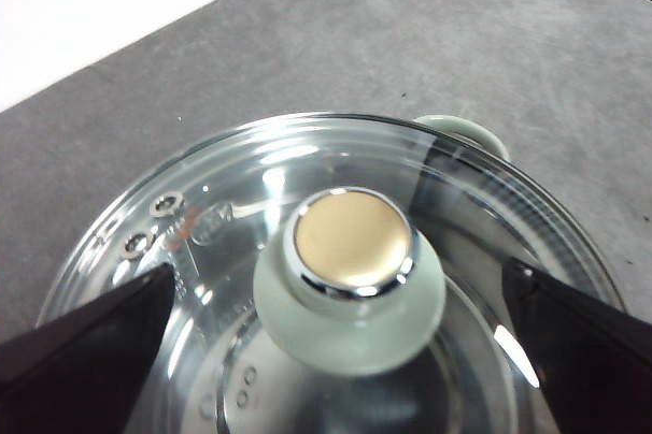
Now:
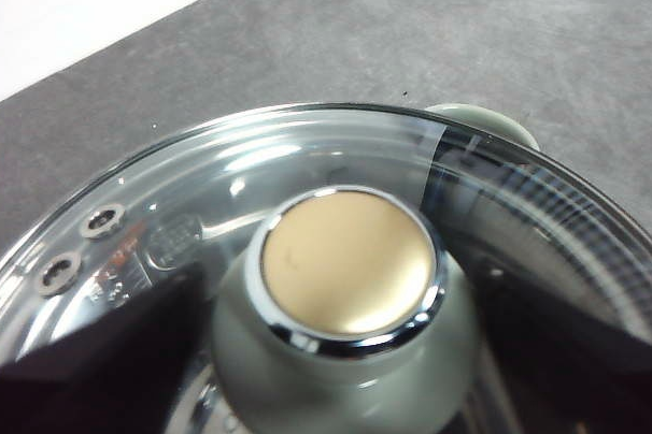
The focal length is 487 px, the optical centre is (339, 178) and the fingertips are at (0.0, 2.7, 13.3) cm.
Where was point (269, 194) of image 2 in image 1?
[289, 186]
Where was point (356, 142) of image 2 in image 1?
[361, 146]
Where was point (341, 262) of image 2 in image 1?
[348, 239]
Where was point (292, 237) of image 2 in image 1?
[315, 221]
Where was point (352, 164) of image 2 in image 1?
[357, 163]
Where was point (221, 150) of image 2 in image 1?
[251, 151]
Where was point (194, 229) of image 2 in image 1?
[227, 212]
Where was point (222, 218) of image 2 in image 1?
[254, 201]
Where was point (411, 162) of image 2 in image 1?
[405, 164]
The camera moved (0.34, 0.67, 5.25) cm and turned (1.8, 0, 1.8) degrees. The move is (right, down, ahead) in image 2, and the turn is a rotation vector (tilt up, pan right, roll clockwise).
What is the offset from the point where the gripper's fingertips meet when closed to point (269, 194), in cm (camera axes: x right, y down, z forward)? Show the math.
In image 1: (289, 186)
Lens distortion: small
With the camera's turn undone = (289, 186) rotated by (-1.8, 0, -1.8) degrees = (289, 203)
Disparity in x = 289 - 269 = 20 px
Pixels from centre = 289 - 339 = -50 px
Depth = (focal length * move right - pixels from centre * move ahead) / disparity = (487 * 0.34 - (-50) * 5.25) / 20 = (165.58 - (-262.5)) / 20 = 428.08 / 20 = 21.4 cm
Right of the camera = (x - centre x) * depth / focal length = (269 - 339) * 21.4 / 487 = -3.1 cm
Down from the camera = (y - centre y) * depth / focal length = (194 - 178) * 21.4 / 487 = 0.7 cm
Offset = (right, down, depth) - fingertips = (-3.1, 0.7, 21.4) - (0.0, 2.7, 13.3) = (-3.1, -2.0, 8.1) cm
Is that point where the fingertips would close? no
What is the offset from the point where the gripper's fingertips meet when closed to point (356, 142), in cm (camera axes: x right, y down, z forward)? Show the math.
In image 1: (361, 146)
Lens distortion: small
With the camera's turn undone = (361, 146) rotated by (-1.8, 0, -1.8) degrees = (360, 161)
Disparity in y = 161 - 142 = 19 px
Pixels from centre = 161 - 178 = -17 px
Depth = (focal length * move down - pixels from centre * move ahead) / disparity = (487 * 0.67 - (-17) * 5.25) / 19 = (326.29 - (-89.25)) / 19 = 415.54 / 19 = 21.9 cm
Right of the camera = (x - centre x) * depth / focal length = (356 - 339) * 21.9 / 487 = 0.8 cm
Down from the camera = (y - centre y) * depth / focal length = (142 - 178) * 21.9 / 487 = -1.6 cm
Offset = (right, down, depth) - fingertips = (0.8, -1.6, 21.9) - (0.0, 2.7, 13.3) = (0.8, -4.3, 8.6) cm
Is that point where the fingertips would close? no
